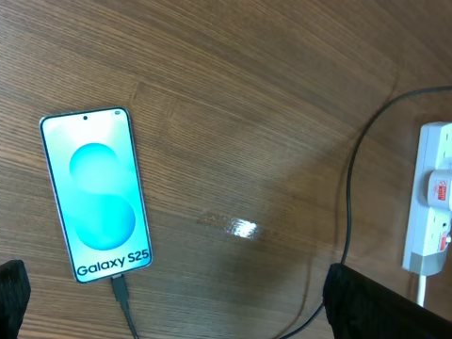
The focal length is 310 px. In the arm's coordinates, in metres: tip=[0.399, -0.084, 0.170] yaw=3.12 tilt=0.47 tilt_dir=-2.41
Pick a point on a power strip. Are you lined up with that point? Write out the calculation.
Power strip: pixel (442, 135)
Spot straight below the gripper: (109, 181)
Offset right in the picture ≈ 0.402 m
Offset up in the picture ≈ 0.039 m
Picture right, in the arm's axes = (cos(yaw), sin(yaw)) = (cos(3.12), sin(3.12)) = (-1.000, 0.022)
Picture up, in the arm's axes = (-sin(yaw), cos(yaw)) = (-0.022, -1.000)
Move = offset right · picture right + offset up · picture up = 0.402 · (-1.000, 0.022) + 0.039 · (-0.022, -1.000) = (-0.403, -0.030) m
Goal = tip + move = (0.399, -0.084) + (-0.403, -0.030) = (-0.004, -0.114) m
Length of the move = √((-0.403)² + (-0.030)²) = 0.404 m
Lined up (within 0.02 m)? 0.404 ≥ 0.02, so no
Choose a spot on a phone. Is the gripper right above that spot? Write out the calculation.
Phone: pixel (88, 137)
Spot straight below the gripper: (109, 181)
Offset right in the picture ≈ -0.016 m
Offset up in the picture ≈ 0.038 m
Picture right, in the arm's axes = (cos(yaw), sin(yaw)) = (cos(3.12), sin(3.12)) = (-1.000, 0.022)
Picture up, in the arm's axes = (-sin(yaw), cos(yaw)) = (-0.022, -1.000)
Move = offset right · picture right + offset up · picture up = -0.016 · (-1.000, 0.022) + 0.038 · (-0.022, -1.000) = (0.015, -0.038) m
Goal = tip + move = (0.399, -0.084) + (0.015, -0.038) = (0.414, -0.122) m
Length of the move = √(0.015² + (-0.038)²) = 0.041 m
Lined up (within 0.02 m)? 0.041 ≥ 0.02, so no
